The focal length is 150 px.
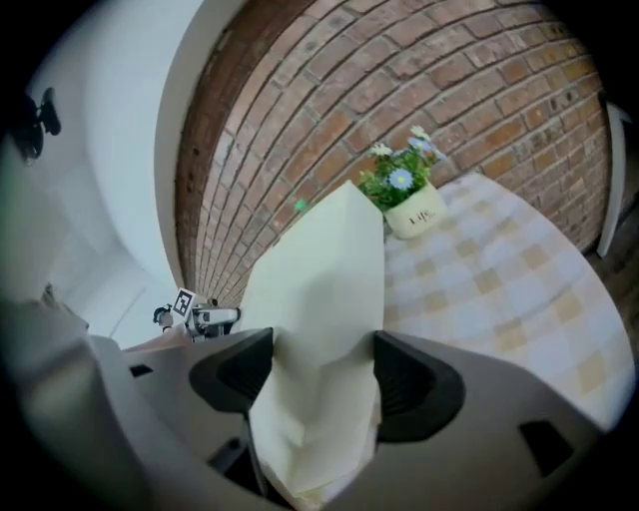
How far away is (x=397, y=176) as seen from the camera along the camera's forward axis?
0.669ft

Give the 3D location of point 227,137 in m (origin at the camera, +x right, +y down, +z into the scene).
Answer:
(-0.280, -0.350, 0.334)

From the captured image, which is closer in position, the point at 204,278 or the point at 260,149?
the point at 260,149

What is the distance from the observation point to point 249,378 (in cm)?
6.1

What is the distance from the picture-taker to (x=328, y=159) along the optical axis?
332mm

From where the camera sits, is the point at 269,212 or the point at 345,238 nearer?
the point at 345,238

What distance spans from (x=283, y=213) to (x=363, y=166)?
0.922ft

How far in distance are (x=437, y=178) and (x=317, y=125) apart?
31.1cm

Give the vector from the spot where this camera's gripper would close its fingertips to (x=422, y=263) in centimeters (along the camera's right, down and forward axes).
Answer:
(17.5, -3.8, 11.7)

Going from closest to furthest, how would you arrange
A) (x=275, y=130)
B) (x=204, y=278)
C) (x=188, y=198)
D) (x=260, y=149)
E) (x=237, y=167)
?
(x=275, y=130)
(x=260, y=149)
(x=237, y=167)
(x=188, y=198)
(x=204, y=278)

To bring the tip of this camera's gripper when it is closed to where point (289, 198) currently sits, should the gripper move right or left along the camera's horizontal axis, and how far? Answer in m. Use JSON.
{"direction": "left", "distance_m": 0.092}

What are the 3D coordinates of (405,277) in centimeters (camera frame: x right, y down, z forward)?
(14.2, 3.9, 23.5)

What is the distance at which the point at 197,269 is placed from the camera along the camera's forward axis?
40.39 inches

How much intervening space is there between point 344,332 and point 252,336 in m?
0.053

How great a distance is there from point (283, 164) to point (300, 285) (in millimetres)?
384

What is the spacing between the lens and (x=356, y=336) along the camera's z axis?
0.266 feet

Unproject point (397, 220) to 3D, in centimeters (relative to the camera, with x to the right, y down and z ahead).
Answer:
(15.0, -7.0, 27.5)

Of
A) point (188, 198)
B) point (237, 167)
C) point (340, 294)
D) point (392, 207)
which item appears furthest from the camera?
point (188, 198)

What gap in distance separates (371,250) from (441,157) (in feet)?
0.853

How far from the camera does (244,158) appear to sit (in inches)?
14.67

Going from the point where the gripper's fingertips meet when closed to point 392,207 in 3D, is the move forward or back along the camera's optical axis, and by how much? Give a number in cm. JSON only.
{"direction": "forward", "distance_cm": 15.8}

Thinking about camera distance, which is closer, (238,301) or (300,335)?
(300,335)

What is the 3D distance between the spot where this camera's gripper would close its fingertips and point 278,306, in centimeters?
3.1

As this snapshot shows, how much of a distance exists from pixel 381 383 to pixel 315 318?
0.185ft

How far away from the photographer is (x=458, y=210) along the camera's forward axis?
221 millimetres

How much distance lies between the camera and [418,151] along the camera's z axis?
0.175m

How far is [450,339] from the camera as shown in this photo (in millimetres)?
125
